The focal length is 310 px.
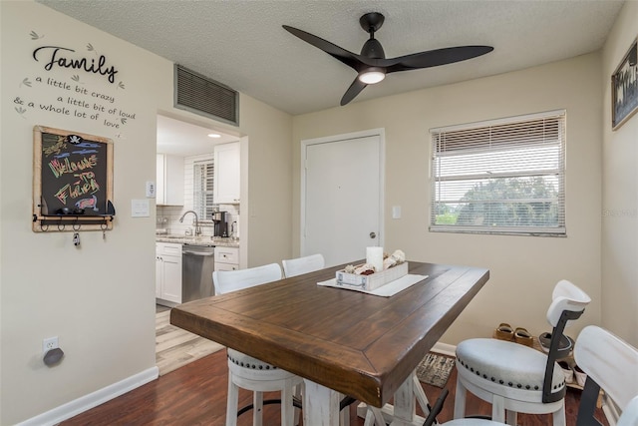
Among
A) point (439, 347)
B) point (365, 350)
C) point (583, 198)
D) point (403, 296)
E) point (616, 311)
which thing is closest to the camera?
point (365, 350)

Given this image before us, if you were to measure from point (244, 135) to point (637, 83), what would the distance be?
2.91m

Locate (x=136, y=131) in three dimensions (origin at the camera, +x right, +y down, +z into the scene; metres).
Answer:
(-1.34, -0.60, 2.28)

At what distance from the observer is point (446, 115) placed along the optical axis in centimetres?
292

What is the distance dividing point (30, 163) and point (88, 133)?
1.20ft

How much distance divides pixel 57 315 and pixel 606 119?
12.6ft

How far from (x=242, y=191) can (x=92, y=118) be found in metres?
1.47

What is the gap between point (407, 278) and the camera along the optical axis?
1.69m

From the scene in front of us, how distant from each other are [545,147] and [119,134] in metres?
3.28

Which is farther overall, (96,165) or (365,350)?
(96,165)

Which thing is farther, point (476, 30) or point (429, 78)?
point (429, 78)

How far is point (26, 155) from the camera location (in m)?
1.77

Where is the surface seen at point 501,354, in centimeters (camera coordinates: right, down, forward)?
(81, 63, 138)

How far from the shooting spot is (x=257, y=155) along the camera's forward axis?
338 centimetres

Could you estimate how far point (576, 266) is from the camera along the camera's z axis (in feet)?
7.86

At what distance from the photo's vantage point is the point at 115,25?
202 cm

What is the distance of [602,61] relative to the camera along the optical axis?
228cm

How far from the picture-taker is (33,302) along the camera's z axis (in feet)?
5.90

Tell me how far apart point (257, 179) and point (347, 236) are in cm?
118

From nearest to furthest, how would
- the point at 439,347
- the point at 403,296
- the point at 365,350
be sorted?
the point at 365,350 → the point at 403,296 → the point at 439,347

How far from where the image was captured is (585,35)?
6.93 ft

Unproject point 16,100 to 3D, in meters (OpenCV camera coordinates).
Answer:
(-1.68, -0.63, 1.73)
